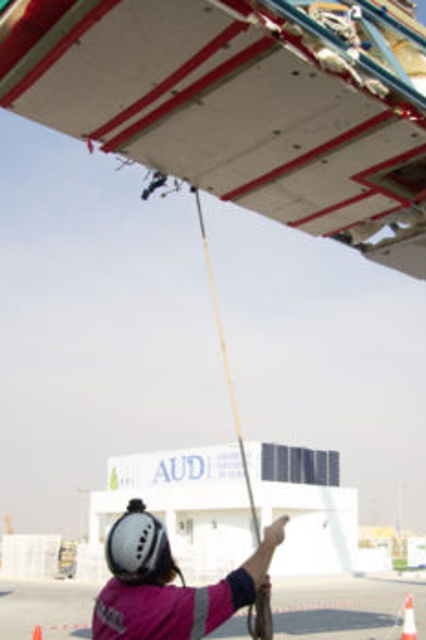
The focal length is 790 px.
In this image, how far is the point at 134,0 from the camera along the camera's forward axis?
4.29m

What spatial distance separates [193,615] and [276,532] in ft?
1.53

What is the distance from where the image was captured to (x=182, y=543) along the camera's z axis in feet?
104

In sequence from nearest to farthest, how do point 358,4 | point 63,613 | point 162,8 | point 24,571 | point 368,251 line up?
point 162,8 → point 358,4 → point 368,251 → point 63,613 → point 24,571

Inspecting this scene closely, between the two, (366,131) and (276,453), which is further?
(276,453)

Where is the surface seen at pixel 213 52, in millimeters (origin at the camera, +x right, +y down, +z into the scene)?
(22, -1448, 4583)

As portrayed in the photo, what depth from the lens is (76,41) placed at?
4.62 meters

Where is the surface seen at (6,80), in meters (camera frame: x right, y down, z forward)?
(-1.21, -1.40, 5.08)

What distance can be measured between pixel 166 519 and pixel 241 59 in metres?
35.6

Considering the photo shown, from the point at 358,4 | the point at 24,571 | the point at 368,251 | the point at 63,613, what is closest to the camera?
the point at 358,4

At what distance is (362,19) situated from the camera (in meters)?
5.11

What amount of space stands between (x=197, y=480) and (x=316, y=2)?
34.8m

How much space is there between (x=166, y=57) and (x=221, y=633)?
12.1m

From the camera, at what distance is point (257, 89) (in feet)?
16.0

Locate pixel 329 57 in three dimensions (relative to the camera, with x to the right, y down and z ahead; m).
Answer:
(0.68, -1.48, 4.69)

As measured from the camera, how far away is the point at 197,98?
4979 millimetres

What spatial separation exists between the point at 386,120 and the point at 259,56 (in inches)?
40.9

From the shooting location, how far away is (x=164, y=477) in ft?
132

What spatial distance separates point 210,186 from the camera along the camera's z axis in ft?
19.9

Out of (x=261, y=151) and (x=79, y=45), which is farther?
(x=261, y=151)

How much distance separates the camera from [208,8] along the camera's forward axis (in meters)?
4.28

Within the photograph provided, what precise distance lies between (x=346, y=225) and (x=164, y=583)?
418cm

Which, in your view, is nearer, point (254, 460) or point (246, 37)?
point (246, 37)
